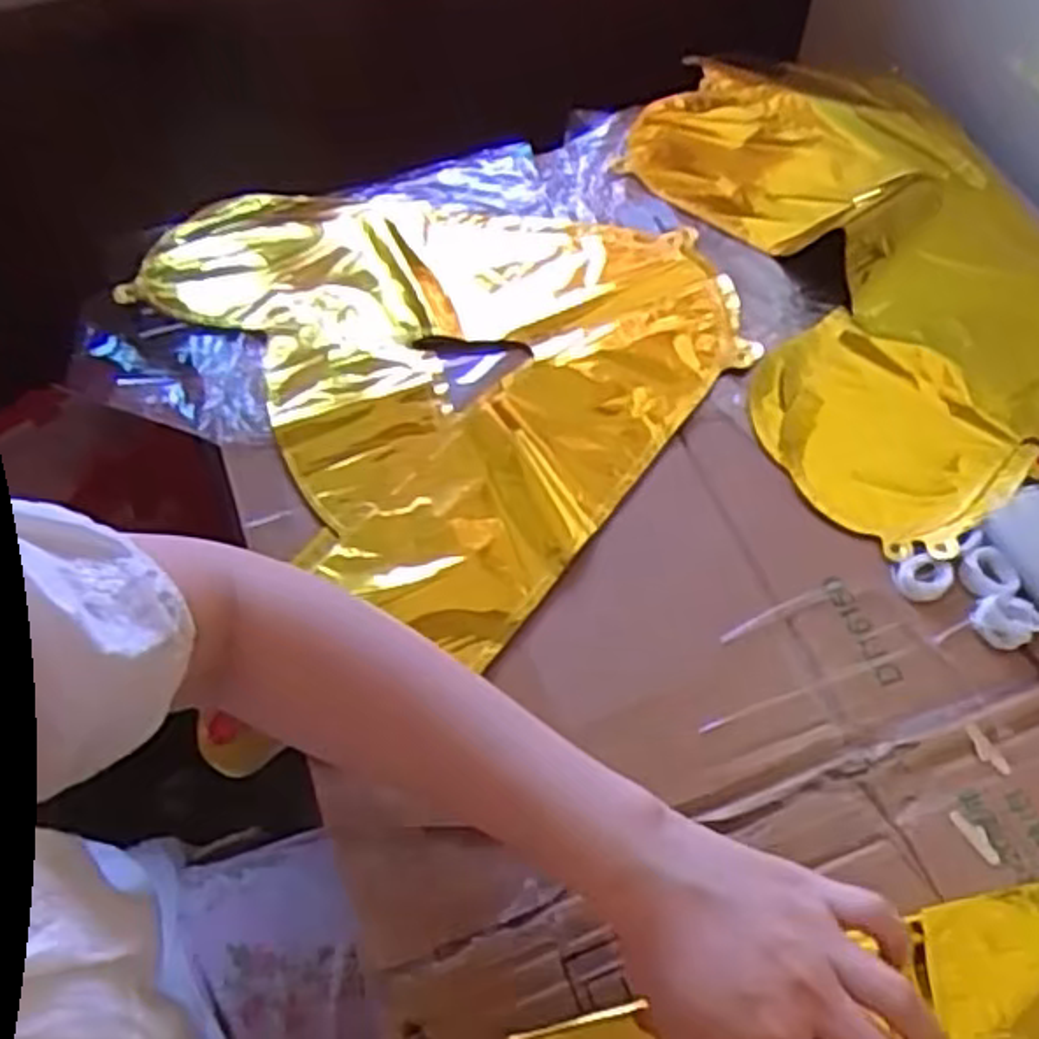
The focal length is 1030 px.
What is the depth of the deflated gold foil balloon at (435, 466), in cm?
61.5
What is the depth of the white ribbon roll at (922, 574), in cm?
54.0
